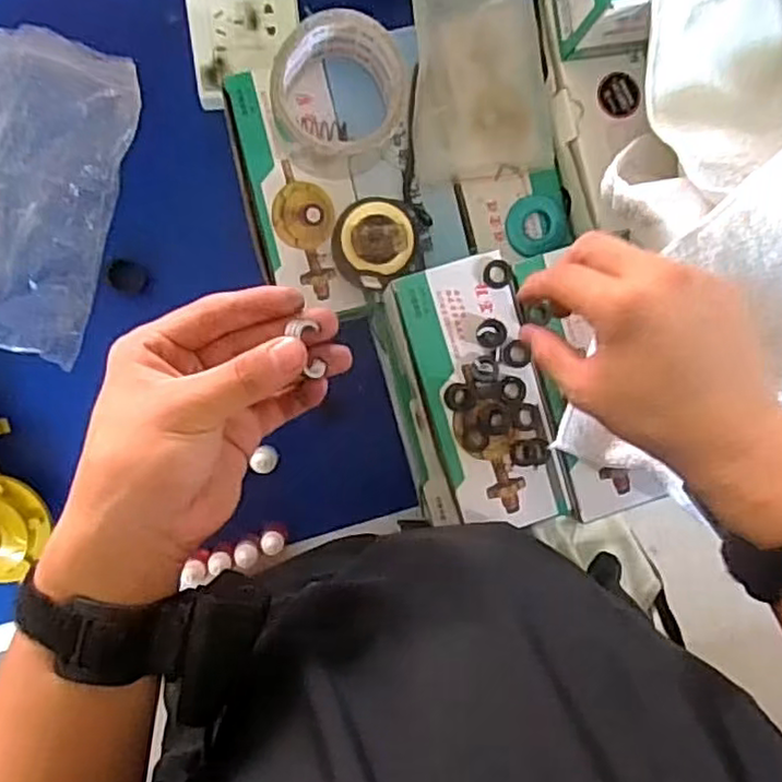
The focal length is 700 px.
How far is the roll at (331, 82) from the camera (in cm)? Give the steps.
Edge pixels: (340, 8), (340, 174)
True size ≈ 11.4 cm
Size in the image = 174 − 8 = 166 px
Distance from the camera = focal length × true size / size in the image = 700 × 11.4 / 166 = 48.1 cm
